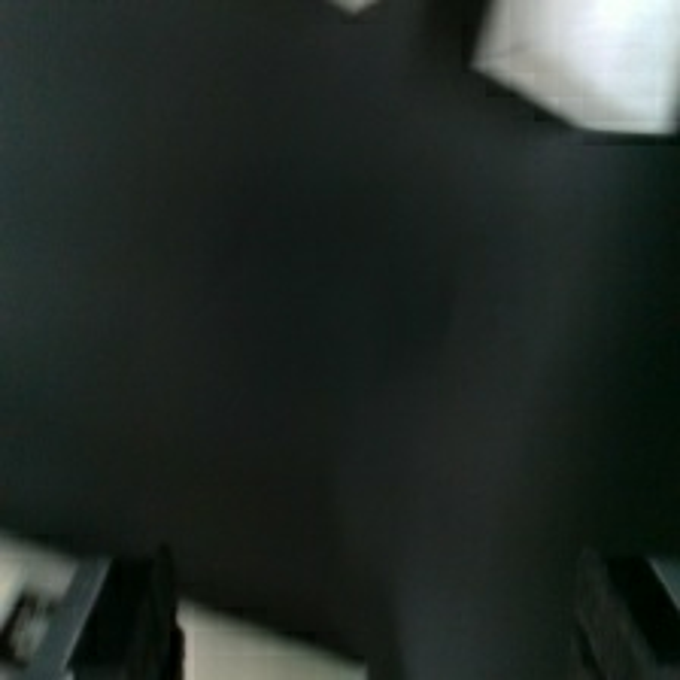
Would you say the surface at 250,56 lies more than 6.5 in from where the camera is?
Answer:
no
Depth reading at the surface at 241,444? Roughly is fine.
Answer:
~5 in
How far is the surface at 453,147 from me, looking through this camera? Roughly is fine.
Answer:
~5 in
Depth to the surface at 116,529, please. Roughly is fine.
Answer:
~5 in
Find out if the surface at 16,566 is farther than 6.6 in from the camera
Answer:
no
I'd like the distance from the camera to the surface at 65,86. Roughly is fine.
Answer:
~5 in
the surface at 502,377 further than 4.2 in from cam
Answer:
yes
